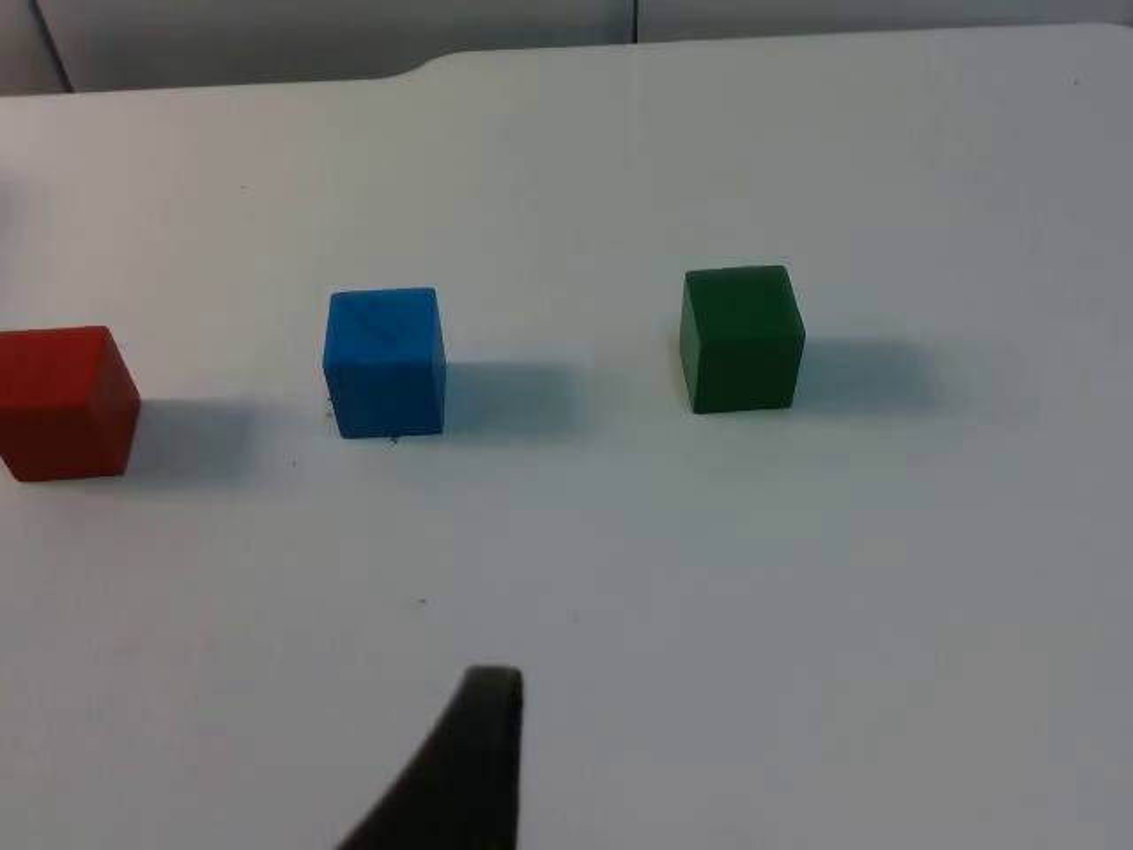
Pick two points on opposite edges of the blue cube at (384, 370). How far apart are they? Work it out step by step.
True size ≈ 6.8 cm
Edges: (381, 290), (388, 435)
Size in pixels = √((388 - 381)² + (435 - 290)²) = 145 px
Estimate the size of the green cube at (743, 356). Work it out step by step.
True size ≈ 6.8 cm
Edges: (737, 268), (747, 409)
Size in pixels = √((747 - 737)² + (409 - 268)²) = 141 px
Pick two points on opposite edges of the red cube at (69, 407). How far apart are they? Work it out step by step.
True size ≈ 6.8 cm
Edges: (69, 328), (69, 477)
Size in pixels = 477 - 328 = 149 px
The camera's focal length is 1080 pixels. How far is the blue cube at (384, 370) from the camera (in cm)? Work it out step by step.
Distance from the camera = focal length × true size / size in pixels = 1080 × 6.8 / 145 = 50.6 cm
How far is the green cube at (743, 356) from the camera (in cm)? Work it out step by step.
Distance from the camera = focal length × true size / size in pixels = 1080 × 6.8 / 141 = 52.1 cm
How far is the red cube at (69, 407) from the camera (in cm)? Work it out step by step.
Distance from the camera = focal length × true size / size in pixels = 1080 × 6.8 / 149 = 49.3 cm
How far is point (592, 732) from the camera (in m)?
0.416
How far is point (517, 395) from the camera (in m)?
0.534
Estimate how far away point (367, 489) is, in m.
0.497
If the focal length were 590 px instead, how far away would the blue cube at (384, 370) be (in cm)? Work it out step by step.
Distance from the camera = focal length × true size / size in pixels = 590 × 6.8 / 145 = 27.7 cm
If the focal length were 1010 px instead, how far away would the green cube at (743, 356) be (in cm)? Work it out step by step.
Distance from the camera = focal length × true size / size in pixels = 1010 × 6.8 / 141 = 48.7 cm
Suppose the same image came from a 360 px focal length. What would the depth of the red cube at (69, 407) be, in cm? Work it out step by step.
Distance from the camera = focal length × true size / size in pixels = 360 × 6.8 / 149 = 16.4 cm
